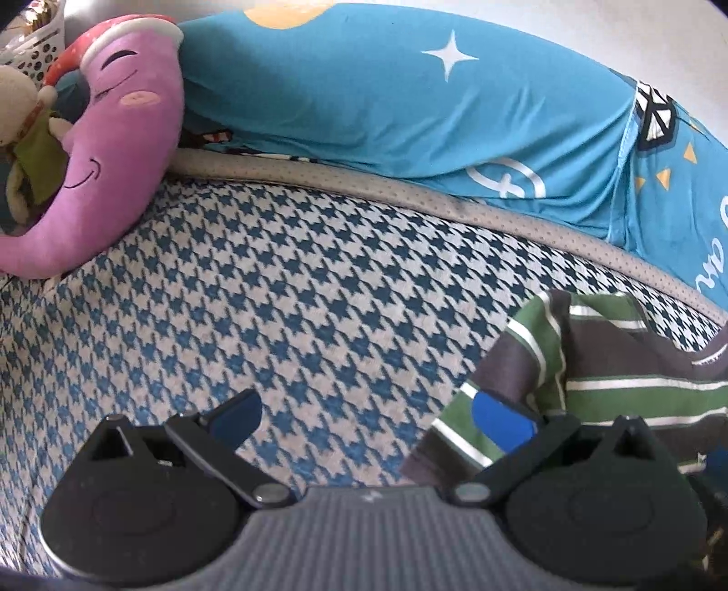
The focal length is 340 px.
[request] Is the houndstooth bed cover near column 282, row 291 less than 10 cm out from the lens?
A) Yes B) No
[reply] B
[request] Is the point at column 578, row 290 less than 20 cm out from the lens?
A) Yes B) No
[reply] B
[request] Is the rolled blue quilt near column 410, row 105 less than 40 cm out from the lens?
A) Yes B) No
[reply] A
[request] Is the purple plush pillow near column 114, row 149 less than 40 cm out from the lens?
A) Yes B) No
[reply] A
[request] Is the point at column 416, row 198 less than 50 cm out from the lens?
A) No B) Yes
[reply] B
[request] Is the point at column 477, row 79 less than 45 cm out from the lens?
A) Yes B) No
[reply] A
